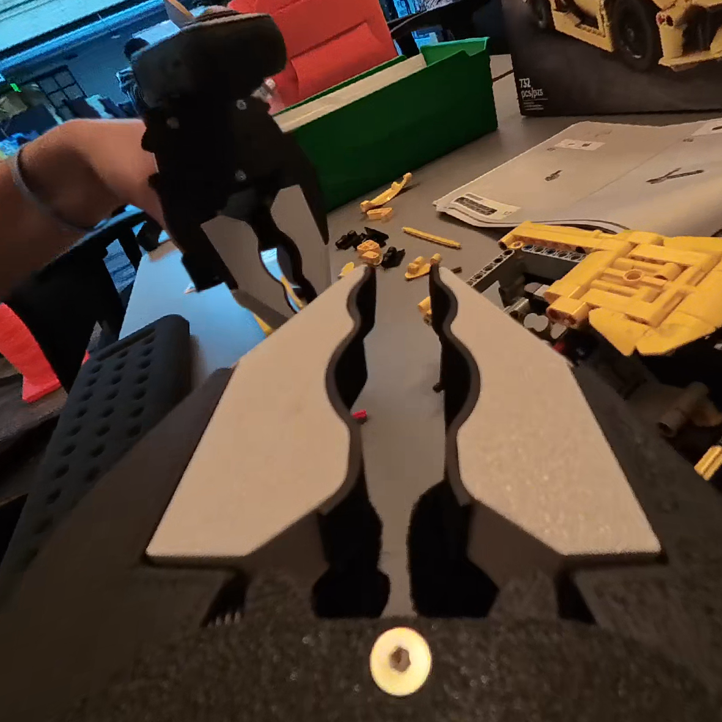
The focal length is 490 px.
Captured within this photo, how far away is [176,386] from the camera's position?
36.6cm

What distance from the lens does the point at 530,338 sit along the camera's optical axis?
3.92 inches

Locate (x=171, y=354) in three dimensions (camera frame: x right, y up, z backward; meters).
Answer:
(-0.143, 0.009, -0.400)

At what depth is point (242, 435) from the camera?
8.4cm

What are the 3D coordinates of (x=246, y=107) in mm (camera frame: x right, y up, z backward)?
(-65, 149, -283)

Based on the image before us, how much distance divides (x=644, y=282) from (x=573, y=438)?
4.75 inches

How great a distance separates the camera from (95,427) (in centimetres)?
35.1

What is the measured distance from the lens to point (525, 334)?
3.99 inches

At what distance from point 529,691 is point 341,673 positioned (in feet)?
0.06

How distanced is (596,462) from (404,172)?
56.7cm

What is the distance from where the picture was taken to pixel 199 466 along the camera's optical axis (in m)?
0.08

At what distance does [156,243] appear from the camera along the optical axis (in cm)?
77.1

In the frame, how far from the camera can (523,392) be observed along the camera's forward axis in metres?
0.09

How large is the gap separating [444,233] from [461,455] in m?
0.37

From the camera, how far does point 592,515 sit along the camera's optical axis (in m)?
0.07

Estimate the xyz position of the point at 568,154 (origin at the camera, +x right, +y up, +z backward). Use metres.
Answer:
(0.199, 0.198, -0.432)
